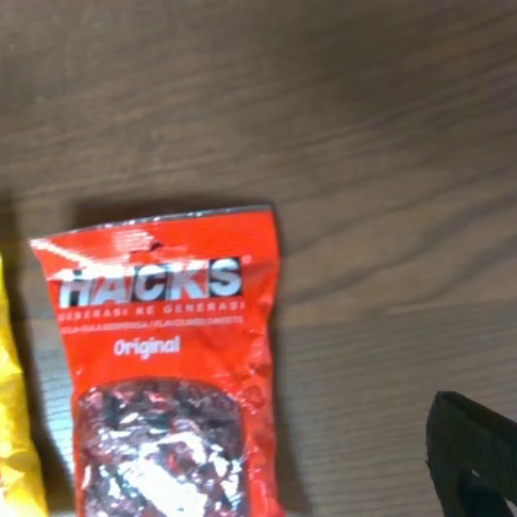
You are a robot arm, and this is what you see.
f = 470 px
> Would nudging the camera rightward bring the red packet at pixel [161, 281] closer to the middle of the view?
no
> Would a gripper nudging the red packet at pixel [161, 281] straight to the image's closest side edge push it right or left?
left
